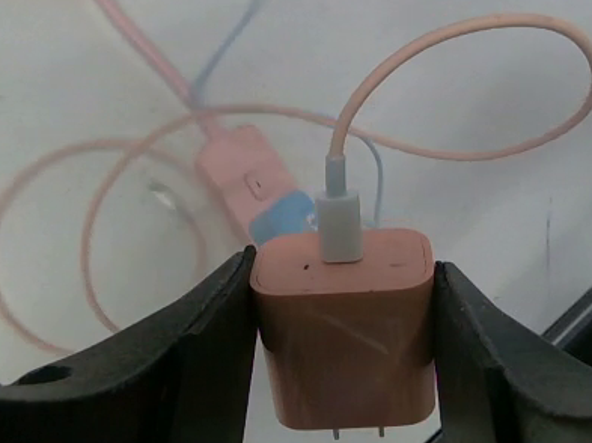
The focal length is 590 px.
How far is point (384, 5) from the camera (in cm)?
47.9
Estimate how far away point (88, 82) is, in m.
0.360
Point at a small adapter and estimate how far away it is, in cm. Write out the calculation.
Location: (347, 329)
Edges: (260, 337), (430, 329)
Apparent span = √((430 − 260)² + (337 − 329)²) = 170 px
True span ≈ 3.9 cm
Distance = focal length × true span ÷ apparent span = 590 × 3.9 ÷ 170 = 13.5 cm
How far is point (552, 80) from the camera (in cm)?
54.9
